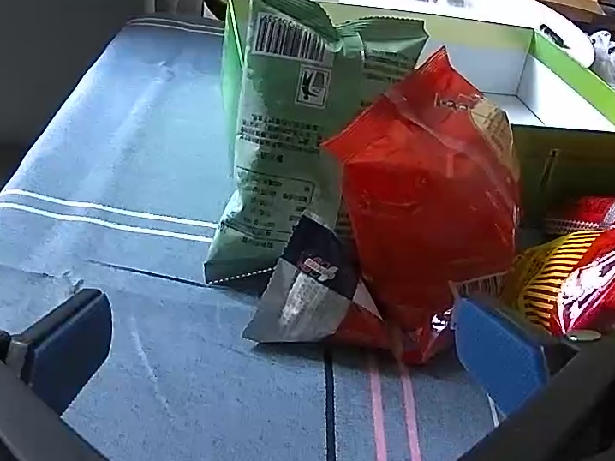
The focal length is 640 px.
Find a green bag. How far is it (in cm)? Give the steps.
Location: (289, 126)
Opposite edges: (269, 271), (330, 17)
Size in pixels = √((330 − 269)² + (271 − 17)²) = 261 px
True size ≈ 11.8 cm
Distance from the camera = focal length × true size / size in pixels = 640 × 11.8 / 261 = 28.9 cm
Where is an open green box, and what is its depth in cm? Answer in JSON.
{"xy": [589, 143], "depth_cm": 34.3}
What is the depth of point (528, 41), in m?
0.524
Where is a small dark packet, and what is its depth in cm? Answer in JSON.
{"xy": [311, 289], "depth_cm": 25.7}
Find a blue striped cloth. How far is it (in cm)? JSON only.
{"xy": [144, 177], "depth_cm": 36.6}
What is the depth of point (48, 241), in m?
0.303
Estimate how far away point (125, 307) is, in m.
0.273
